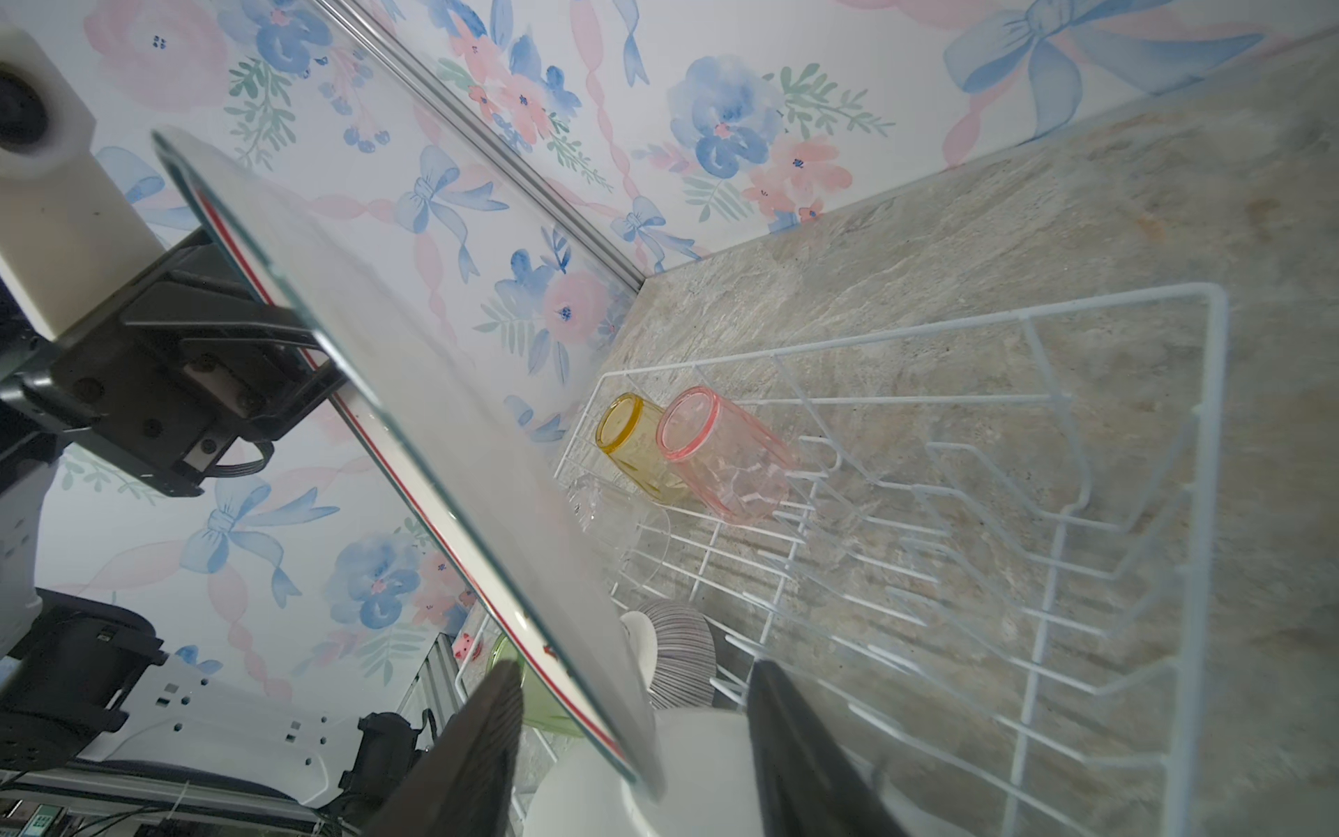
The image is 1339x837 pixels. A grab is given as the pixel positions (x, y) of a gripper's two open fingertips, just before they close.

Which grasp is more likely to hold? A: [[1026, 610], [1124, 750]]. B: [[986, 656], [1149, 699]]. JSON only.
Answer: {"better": "B", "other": "blocked"}

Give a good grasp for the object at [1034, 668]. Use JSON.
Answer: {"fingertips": [[976, 645], [1163, 729]]}

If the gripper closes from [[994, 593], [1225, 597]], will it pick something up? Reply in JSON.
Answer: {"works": false, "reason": "slips"}

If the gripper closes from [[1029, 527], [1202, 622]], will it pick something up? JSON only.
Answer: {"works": false, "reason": "blocked"}

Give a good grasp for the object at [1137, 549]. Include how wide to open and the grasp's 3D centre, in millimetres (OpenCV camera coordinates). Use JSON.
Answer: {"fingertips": [[1019, 580], [1206, 554]], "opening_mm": 69, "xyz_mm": [231, 69, 230]}

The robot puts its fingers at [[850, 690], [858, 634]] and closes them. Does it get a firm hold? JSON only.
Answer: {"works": false, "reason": "slips"}

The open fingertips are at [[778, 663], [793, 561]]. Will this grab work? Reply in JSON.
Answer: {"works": false, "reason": "blocked"}

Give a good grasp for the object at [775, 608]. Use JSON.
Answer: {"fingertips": [[794, 655], [817, 591]]}

